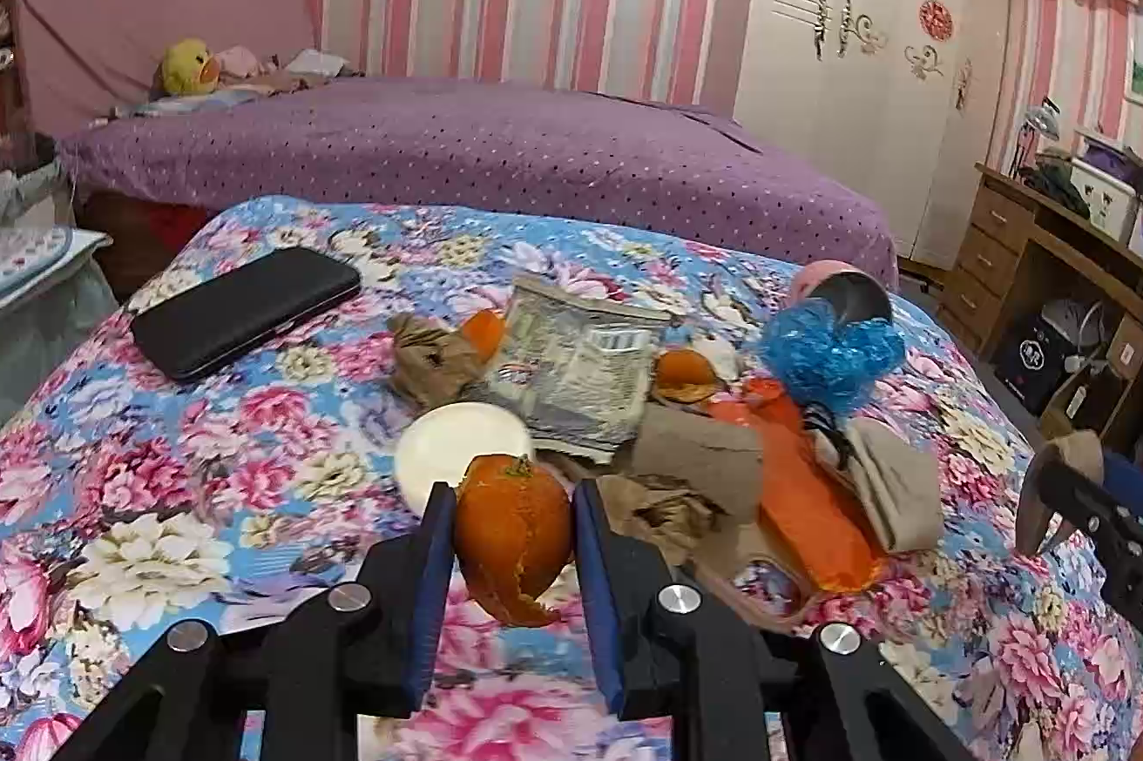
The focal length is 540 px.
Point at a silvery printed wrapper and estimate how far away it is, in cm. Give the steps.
Pixel: (583, 370)
Endpoints: (498, 352), (646, 394)
Span in pixels = sqrt((646 - 498)**2 + (394 - 352)**2) = 154 px
True span ~ 8.4 cm
Distance from the camera = focal length * true span / span in pixels = 540 * 8.4 / 154 = 29.5 cm
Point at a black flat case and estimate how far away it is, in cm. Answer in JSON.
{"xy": [247, 322], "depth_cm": 29.7}
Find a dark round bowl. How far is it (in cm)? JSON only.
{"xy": [853, 300], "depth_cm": 31.8}
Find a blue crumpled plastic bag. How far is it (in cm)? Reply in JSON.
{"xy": [831, 353], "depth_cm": 27.8}
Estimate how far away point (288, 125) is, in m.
1.036
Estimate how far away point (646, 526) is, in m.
0.173
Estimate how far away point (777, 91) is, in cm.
196.6
